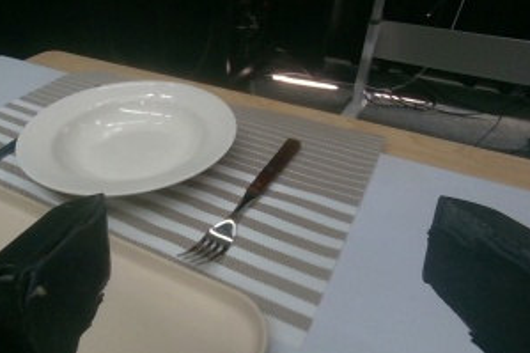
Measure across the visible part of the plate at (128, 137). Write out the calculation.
True size ≈ 20.6 cm
Opposite edges: (16, 152), (234, 125)
Size in the image = sqrt((234 - 16)^2 + (152 - 125)^2) = 220 px
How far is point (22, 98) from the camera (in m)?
0.510
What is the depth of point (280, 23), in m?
1.961
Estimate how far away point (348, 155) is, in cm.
40.9
